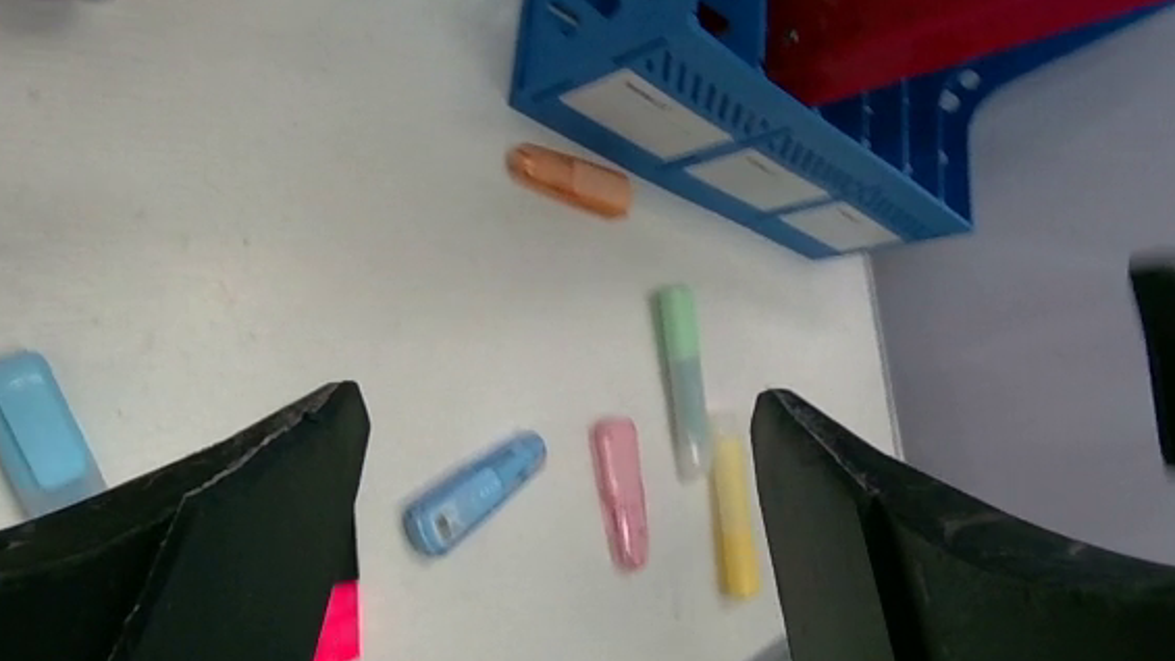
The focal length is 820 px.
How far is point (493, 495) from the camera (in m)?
0.39
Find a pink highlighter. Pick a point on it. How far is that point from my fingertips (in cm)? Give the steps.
Where the fingertips would meet: pixel (556, 405), depth ≈ 14.9 cm
Pink highlighter: pixel (612, 435), depth ≈ 45.8 cm
Ahead = object depth - fingertip depth = 45.8 - 14.9 = 30.9 cm
Right of the fingertips ≈ 2.0 cm
Down from the fingertips ≈ 5.2 cm
Distance = √(ahead² + right² + down²) = √(30.9² + 2.0² + 5.2²) = 31.4 cm
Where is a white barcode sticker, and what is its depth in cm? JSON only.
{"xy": [622, 102], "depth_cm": 42.7}
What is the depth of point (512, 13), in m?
0.45
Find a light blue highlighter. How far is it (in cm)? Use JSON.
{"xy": [21, 410], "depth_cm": 26.2}
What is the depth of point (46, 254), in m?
0.28
